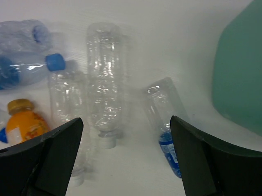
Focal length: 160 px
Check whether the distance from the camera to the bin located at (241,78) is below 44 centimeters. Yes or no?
yes
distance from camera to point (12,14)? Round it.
Approximately 32 centimeters.
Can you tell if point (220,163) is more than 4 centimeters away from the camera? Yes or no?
yes
